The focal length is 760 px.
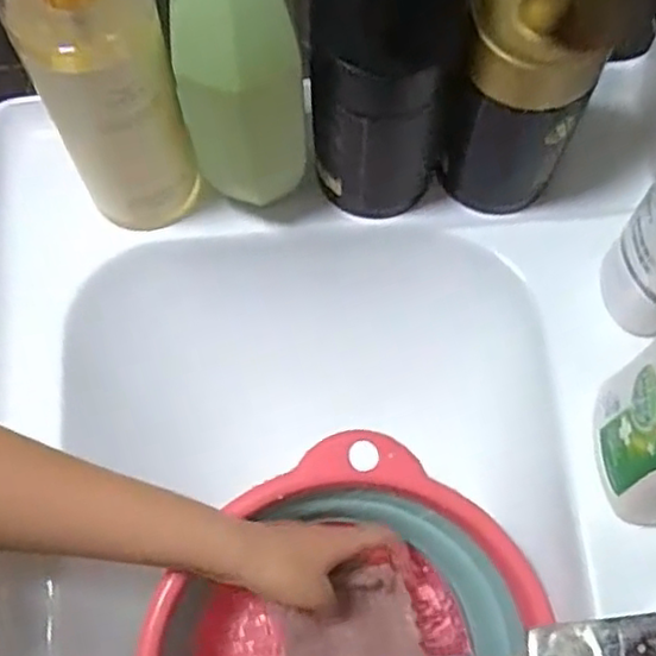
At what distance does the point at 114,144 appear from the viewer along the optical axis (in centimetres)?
46.4

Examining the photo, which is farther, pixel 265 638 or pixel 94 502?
pixel 265 638

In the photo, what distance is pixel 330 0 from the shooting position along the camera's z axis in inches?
16.76

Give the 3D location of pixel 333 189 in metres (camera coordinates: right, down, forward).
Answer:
(0.004, -0.091, 0.534)

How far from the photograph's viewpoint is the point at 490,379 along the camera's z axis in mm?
595

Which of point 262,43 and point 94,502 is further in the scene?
point 262,43

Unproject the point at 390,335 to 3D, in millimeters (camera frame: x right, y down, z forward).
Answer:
(48, 8, 592)

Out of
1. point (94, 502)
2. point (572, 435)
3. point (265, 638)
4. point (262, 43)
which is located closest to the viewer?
point (94, 502)

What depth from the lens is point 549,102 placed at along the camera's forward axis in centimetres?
44.9

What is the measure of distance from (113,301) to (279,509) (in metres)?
0.192

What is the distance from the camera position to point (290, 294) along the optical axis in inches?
22.55

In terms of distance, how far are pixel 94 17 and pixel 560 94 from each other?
0.252m

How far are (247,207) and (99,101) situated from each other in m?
0.141

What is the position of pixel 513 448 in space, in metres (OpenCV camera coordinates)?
(0.149, 0.097, 0.598)

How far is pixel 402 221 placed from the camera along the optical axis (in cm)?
55.0

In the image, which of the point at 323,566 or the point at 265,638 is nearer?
the point at 323,566

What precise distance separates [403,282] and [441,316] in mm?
41

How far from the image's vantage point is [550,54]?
433mm

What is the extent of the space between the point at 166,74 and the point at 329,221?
5.86 inches

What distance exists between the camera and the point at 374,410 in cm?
61.2

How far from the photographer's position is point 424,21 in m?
0.435

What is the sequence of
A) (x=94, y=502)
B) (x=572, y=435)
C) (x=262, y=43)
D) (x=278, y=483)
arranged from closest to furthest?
(x=94, y=502)
(x=262, y=43)
(x=278, y=483)
(x=572, y=435)

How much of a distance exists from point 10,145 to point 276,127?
0.678 ft
